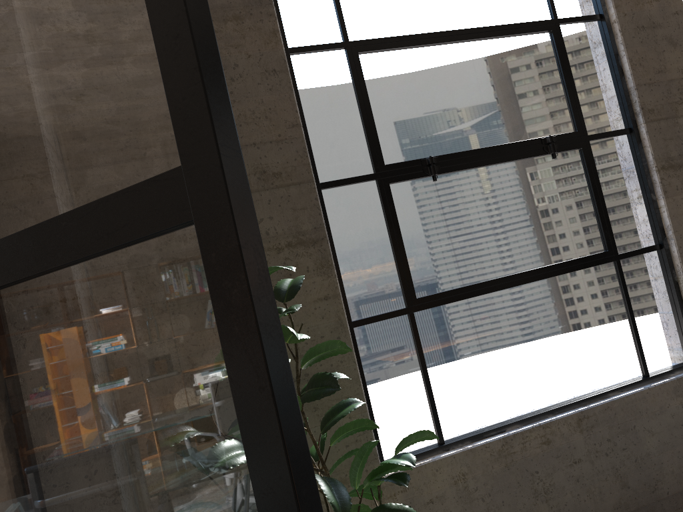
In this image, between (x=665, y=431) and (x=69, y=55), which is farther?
(x=665, y=431)

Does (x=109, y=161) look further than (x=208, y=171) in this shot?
Yes

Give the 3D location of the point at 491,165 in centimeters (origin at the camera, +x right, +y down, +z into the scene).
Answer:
(73, -44, 286)

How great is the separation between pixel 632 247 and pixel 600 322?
437 millimetres

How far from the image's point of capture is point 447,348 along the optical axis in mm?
2693

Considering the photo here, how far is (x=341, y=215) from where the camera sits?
8.62 feet

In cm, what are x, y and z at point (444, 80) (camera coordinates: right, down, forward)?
(50, -84, 284)

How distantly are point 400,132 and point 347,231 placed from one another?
0.54m

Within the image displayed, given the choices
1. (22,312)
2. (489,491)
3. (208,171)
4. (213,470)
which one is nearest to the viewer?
(208,171)

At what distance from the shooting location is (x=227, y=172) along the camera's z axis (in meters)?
0.50

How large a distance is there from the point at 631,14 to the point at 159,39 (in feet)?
10.7

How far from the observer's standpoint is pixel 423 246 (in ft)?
8.92

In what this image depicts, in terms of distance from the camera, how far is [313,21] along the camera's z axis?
2694 millimetres

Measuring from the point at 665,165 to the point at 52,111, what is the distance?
3147 mm

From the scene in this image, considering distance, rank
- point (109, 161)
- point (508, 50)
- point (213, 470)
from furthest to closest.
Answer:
point (508, 50)
point (109, 161)
point (213, 470)

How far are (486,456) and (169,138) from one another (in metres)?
2.43

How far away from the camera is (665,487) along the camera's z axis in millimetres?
2837

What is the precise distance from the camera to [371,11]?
2778 millimetres

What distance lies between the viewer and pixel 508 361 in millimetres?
2767

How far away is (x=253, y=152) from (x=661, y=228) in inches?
83.6

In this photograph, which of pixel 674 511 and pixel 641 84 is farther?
pixel 641 84

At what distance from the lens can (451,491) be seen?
255 cm

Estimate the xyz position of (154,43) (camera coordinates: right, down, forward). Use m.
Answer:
(-0.17, -0.19, 0.52)
